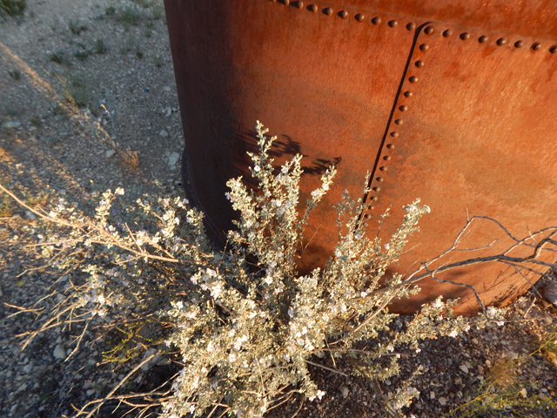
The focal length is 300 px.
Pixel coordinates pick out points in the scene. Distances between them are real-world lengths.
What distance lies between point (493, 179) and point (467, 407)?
5.56 ft

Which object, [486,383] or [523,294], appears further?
[523,294]

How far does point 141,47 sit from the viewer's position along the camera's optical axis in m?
5.78

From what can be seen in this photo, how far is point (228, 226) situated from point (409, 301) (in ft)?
5.41

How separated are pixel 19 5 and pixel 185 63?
7397 millimetres

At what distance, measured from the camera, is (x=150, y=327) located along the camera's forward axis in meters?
2.60

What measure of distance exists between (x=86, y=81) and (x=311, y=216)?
5069 millimetres

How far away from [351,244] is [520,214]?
0.98 m

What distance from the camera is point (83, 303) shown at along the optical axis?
6.46ft

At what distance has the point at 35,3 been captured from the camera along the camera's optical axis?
6.84 meters

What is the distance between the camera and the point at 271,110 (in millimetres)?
1681

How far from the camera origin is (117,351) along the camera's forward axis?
2.44 m

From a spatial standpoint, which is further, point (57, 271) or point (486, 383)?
point (57, 271)

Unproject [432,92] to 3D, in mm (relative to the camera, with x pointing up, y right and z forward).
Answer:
(522, 690, 1336)

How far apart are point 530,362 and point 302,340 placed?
6.98ft

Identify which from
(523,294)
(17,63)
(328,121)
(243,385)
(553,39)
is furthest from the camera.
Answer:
(17,63)

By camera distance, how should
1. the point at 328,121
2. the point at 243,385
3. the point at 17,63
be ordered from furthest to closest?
the point at 17,63
the point at 243,385
the point at 328,121

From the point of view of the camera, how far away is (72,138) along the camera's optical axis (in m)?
4.26

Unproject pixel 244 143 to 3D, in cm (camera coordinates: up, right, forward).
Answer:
(42, -22, 192)

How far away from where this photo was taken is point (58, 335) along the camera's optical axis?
2.59m

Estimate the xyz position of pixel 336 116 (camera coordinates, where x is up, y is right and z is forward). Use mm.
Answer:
(480, 300, 1540)

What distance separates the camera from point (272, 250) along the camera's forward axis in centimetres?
200
